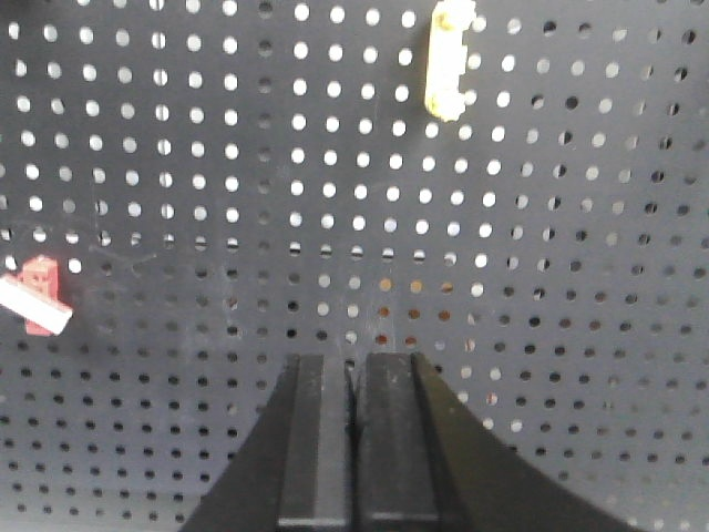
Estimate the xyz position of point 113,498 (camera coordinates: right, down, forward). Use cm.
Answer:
(-14.4, 14.9, 33.1)

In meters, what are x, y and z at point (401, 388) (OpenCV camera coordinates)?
(0.009, 0.025, 0.100)

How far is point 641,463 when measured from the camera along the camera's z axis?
0.31m

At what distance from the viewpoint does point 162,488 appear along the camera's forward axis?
12.90 inches

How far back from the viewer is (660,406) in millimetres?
301

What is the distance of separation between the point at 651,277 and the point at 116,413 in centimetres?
29.6

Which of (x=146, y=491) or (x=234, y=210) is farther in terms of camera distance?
(x=146, y=491)

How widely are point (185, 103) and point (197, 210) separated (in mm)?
51

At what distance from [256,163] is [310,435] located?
7.77 inches

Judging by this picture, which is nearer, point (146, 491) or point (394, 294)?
point (394, 294)

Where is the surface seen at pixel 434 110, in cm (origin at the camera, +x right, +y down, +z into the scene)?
(3.5, -6.1, 24.0)

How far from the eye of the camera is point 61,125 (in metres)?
0.26

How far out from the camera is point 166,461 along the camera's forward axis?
32.2 cm

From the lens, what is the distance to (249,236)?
0.910ft

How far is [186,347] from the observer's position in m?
0.30

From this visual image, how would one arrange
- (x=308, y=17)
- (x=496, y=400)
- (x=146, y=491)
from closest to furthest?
(x=308, y=17) < (x=496, y=400) < (x=146, y=491)

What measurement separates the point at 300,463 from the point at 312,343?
21.8 cm

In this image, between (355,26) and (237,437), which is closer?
(355,26)

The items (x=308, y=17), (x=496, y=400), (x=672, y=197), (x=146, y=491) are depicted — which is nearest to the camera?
(x=308, y=17)

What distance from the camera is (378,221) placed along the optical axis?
273mm

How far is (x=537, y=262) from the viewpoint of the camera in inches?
10.94

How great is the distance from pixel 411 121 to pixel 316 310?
10.9 centimetres

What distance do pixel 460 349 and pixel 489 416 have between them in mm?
45
